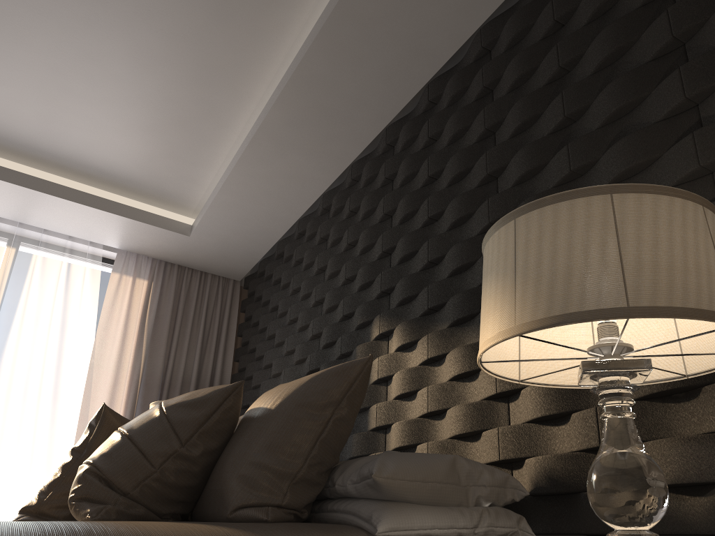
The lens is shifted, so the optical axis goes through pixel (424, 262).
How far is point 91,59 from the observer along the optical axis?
9.71 feet

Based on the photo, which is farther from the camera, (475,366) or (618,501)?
(475,366)

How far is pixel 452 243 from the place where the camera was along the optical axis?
7.82 ft

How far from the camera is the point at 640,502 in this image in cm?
92

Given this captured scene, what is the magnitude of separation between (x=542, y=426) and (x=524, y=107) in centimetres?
107

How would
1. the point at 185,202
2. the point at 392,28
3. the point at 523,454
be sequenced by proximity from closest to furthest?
the point at 523,454, the point at 392,28, the point at 185,202

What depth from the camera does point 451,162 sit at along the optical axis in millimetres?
2473

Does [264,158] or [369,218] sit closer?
[369,218]

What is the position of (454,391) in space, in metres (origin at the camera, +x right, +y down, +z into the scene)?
(0.10, 0.46, 2.15)

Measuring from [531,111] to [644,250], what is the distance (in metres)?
1.28

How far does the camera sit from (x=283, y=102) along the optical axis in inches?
117

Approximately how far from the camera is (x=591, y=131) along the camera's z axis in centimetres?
185

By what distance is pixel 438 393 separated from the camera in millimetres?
2206

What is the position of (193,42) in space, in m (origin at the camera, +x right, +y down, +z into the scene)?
(-1.07, -1.02, 2.85)

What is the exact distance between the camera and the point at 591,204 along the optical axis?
3.15ft

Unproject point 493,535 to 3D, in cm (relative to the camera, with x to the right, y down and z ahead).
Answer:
(18, 71, 159)

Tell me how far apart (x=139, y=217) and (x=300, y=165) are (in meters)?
1.39

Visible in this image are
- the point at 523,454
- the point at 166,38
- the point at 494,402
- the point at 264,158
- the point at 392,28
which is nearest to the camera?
the point at 523,454

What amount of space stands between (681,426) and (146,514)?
4.62 ft

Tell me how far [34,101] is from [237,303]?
2.19 meters

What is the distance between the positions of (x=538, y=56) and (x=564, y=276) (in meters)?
1.44

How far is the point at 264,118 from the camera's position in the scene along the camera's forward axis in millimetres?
3084
